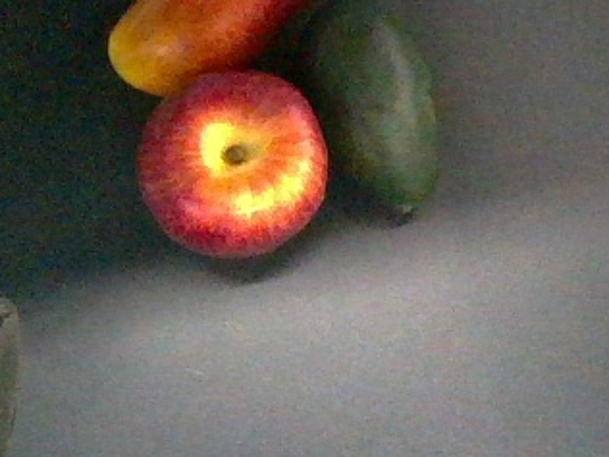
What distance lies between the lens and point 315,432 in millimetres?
351

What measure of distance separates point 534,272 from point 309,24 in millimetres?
155

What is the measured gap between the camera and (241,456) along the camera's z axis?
1.144 ft

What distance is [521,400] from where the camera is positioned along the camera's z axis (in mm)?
355

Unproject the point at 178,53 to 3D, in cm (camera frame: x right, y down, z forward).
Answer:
(-5.6, -7.8, 33.3)

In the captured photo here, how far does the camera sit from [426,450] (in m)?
0.35

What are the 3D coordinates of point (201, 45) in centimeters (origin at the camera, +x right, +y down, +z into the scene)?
(-4.5, -8.1, 33.2)

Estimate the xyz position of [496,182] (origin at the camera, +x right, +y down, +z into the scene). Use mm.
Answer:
(91, -23, 369)

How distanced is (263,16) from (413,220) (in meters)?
0.12

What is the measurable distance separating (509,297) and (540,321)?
0.02m

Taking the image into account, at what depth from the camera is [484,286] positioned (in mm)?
363

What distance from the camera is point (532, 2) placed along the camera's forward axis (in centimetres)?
38.0

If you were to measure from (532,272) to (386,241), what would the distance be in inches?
2.71

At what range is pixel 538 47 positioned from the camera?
1.235ft

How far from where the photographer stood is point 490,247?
365 millimetres

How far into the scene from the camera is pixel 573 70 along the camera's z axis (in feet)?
1.23

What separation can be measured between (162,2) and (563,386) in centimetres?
24.9

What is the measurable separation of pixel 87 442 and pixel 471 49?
0.26 m
